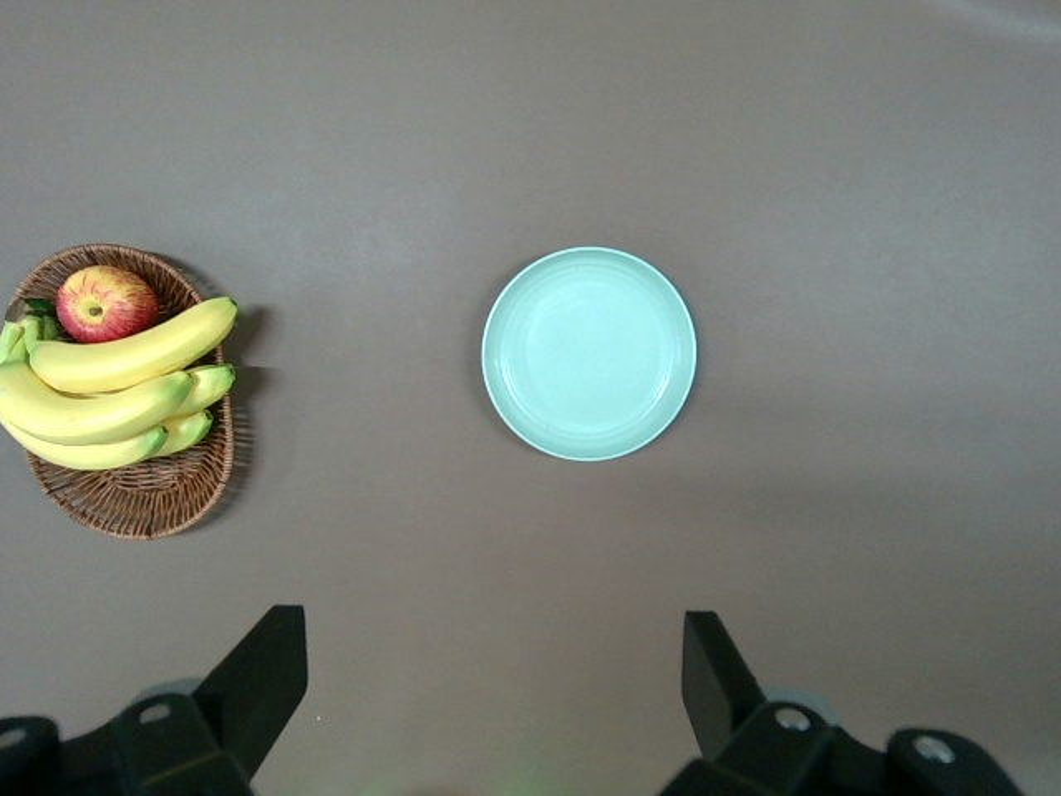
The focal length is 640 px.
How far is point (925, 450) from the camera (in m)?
0.634
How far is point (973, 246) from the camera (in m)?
0.605
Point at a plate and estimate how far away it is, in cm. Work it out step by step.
Pixel: (587, 339)
Edges: (589, 247), (589, 460)
Span in the image = 460 - 247 = 213 px
Actual span ≈ 19.8 cm
Depth = focal length * actual span / span in the image = 640 * 19.8 / 213 = 59.5 cm
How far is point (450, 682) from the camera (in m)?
0.675
